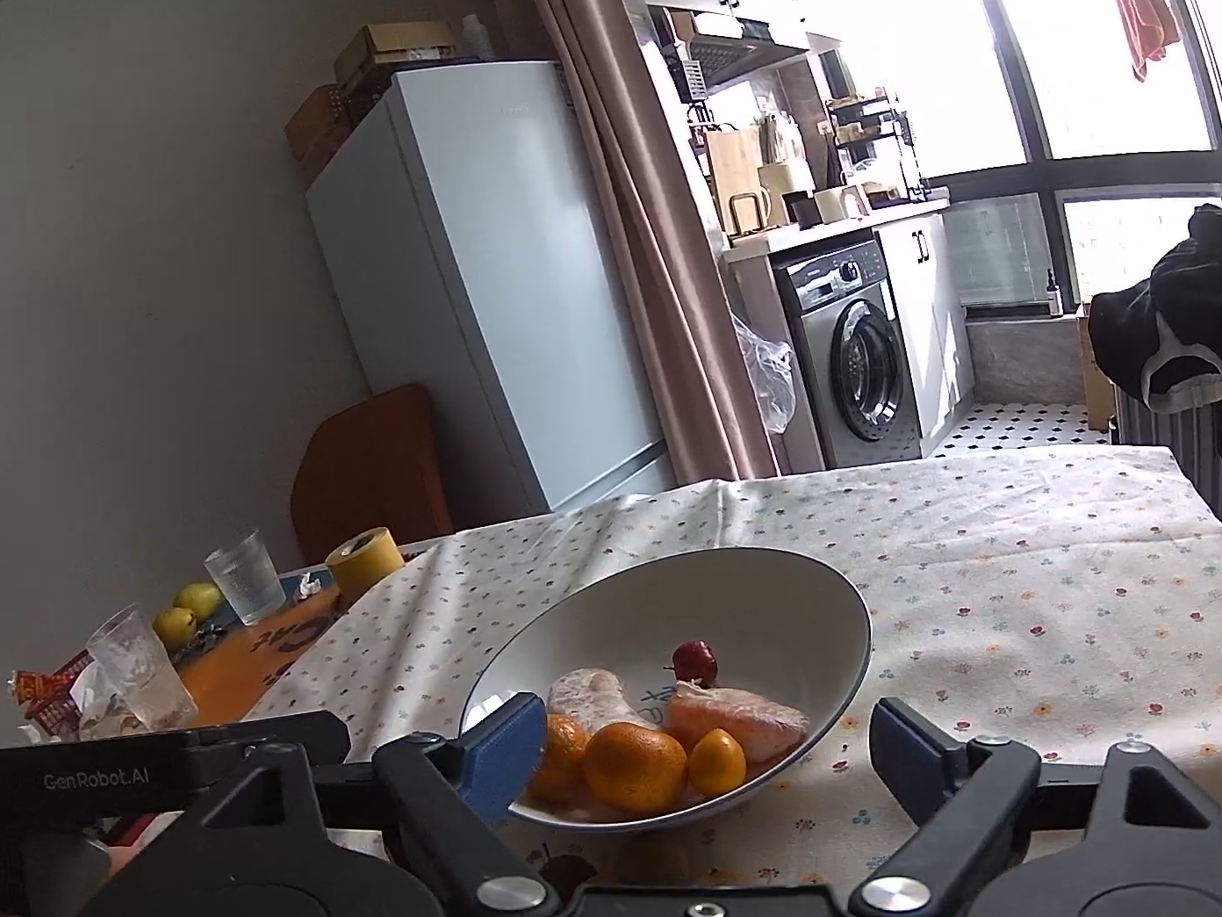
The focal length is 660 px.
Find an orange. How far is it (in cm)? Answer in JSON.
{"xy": [635, 767], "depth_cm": 24.4}
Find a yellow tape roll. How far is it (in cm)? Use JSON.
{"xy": [362, 560], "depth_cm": 60.0}
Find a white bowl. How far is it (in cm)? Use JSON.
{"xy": [786, 628], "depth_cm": 33.5}
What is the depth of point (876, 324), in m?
1.904
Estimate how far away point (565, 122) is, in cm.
107.3
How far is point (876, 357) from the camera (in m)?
1.919
